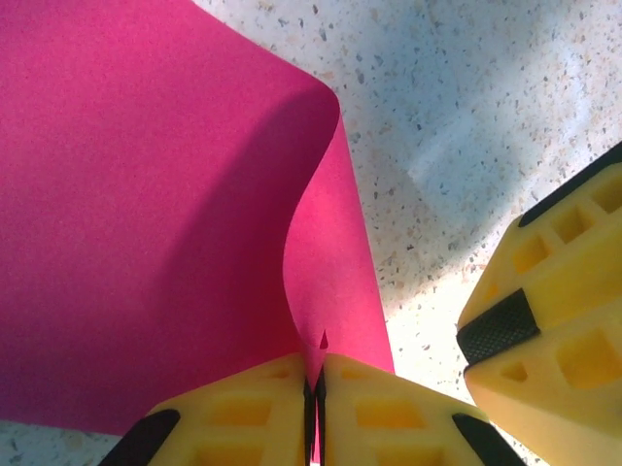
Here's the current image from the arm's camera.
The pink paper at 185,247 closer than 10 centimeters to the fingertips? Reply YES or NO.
YES
